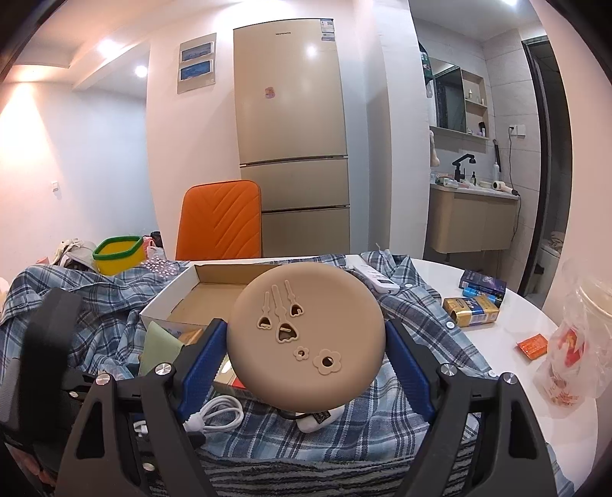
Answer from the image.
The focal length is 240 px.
### Work out how far the yellow basket near <118, 256> is from the camera's viewpoint. Use millimeters.
408 mm.

### Can you tell me which is farther away, point <185, 340> or the orange chair near <222, 221>?
I think the orange chair near <222, 221>.

### Compare the depth of point <311, 409> and point <399, 197>; which is closer to the camera?
I'd say point <311, 409>.

### ok so point <125, 130> and point <485, 156>, which one is further away from the camera in this shot
Point <125, 130>, it's more distant.

### Give me the range from the camera to point <240, 436>. Use millimeters.
Roughly 165 mm.

